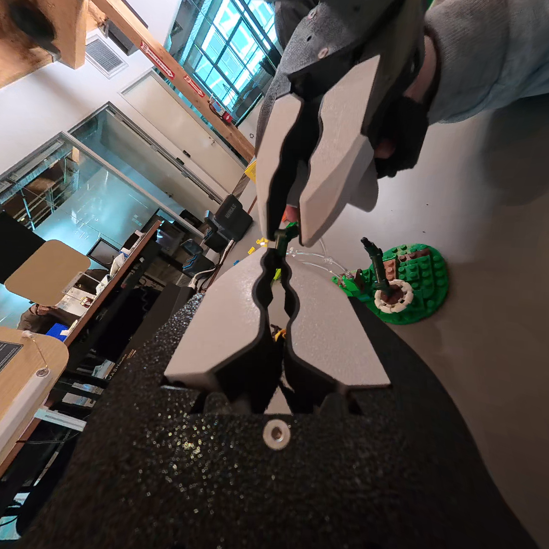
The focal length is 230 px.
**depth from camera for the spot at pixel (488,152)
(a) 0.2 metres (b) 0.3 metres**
a

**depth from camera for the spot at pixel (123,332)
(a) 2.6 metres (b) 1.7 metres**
b

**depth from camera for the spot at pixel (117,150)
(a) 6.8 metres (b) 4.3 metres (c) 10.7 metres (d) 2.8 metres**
b

